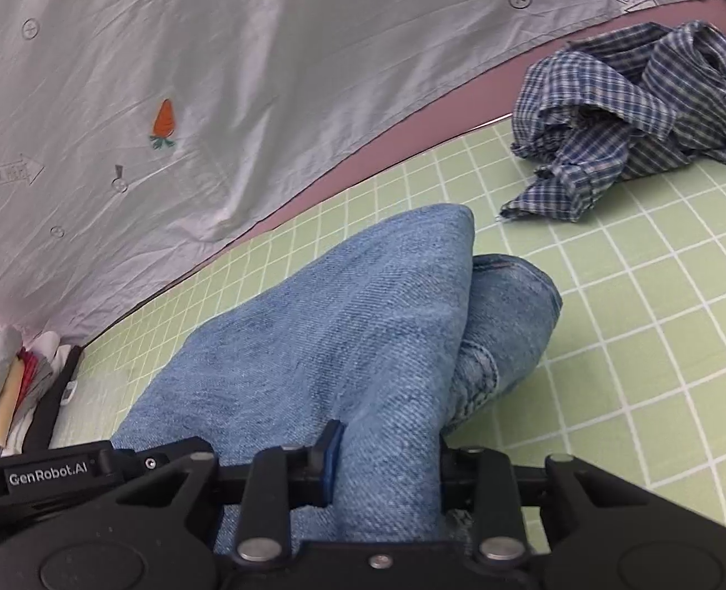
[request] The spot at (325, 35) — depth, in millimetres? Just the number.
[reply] 393
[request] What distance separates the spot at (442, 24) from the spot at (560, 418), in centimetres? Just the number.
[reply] 41.5
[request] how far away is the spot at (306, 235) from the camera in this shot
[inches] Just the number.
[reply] 19.3
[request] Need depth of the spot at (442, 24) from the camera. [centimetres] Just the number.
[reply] 38.6
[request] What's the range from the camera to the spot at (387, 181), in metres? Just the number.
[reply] 0.469
